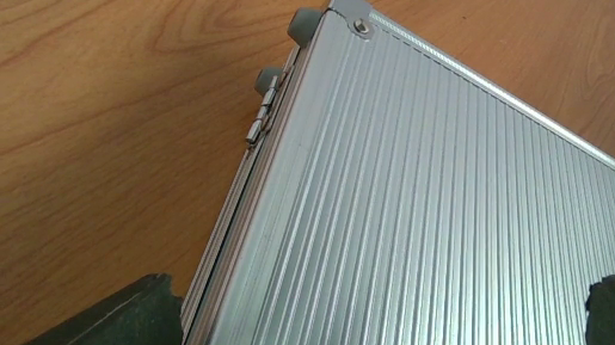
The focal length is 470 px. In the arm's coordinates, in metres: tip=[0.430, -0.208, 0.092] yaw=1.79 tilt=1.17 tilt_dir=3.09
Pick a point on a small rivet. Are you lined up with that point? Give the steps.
Small rivet: at (360, 23)
Where the gripper would land, going straight down: (352, 325)
Offset right in the picture ≈ -0.002 m
Offset up in the picture ≈ 0.102 m
Picture right, in the arm's axes = (cos(yaw), sin(yaw)) = (cos(1.79), sin(1.79)) = (-0.217, 0.976)
Picture up, in the arm's axes = (-sin(yaw), cos(yaw)) = (-0.976, -0.217)
Move = offset right · picture right + offset up · picture up = -0.002 · (-0.217, 0.976) + 0.102 · (-0.976, -0.217) = (-0.099, -0.024) m
Target = tip + move = (0.430, -0.208) + (-0.099, -0.024) = (0.331, -0.232) m
Distance to move = √((-0.099)² + (-0.024)²) = 0.102 m
Lined up (within 0.02 m)? 0.102 ≥ 0.02, so no
